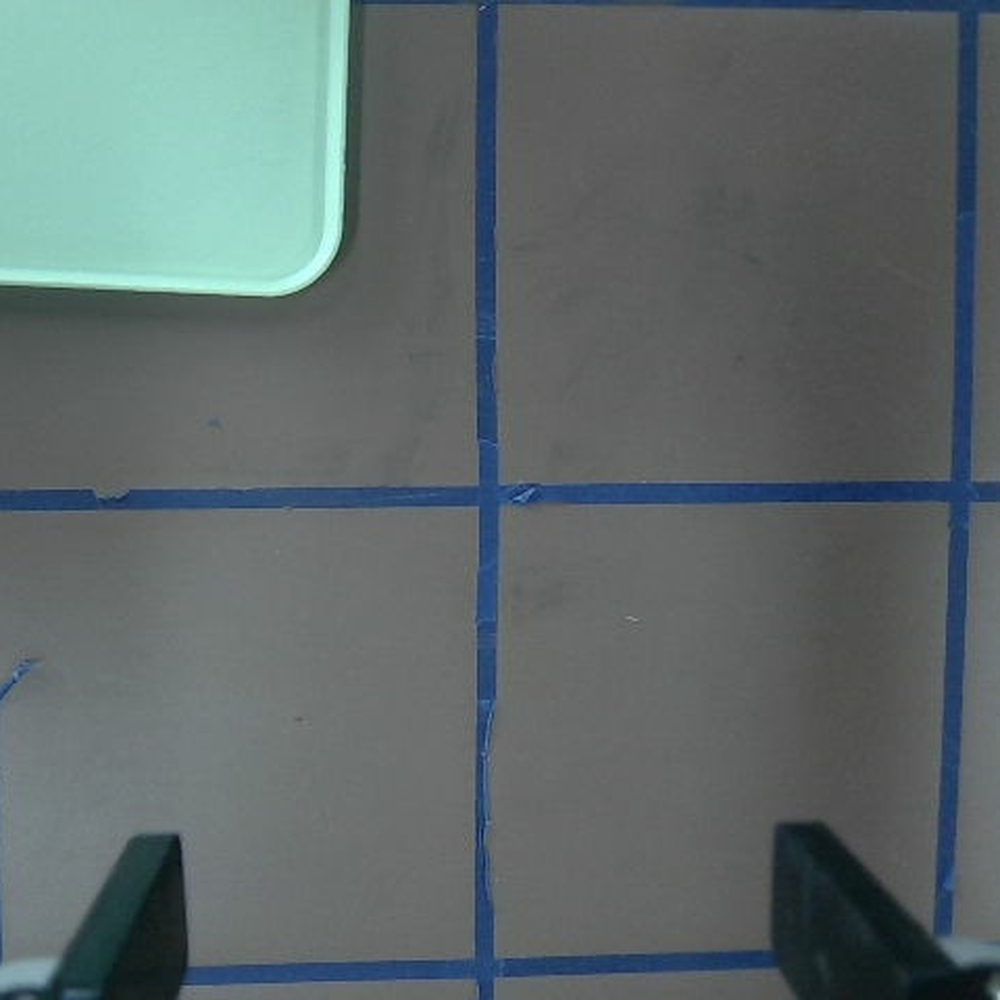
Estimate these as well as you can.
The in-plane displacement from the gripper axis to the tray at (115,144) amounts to 14.7 centimeters to the left and 19.4 centimeters up.
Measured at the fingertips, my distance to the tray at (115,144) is 39.4 centimeters.
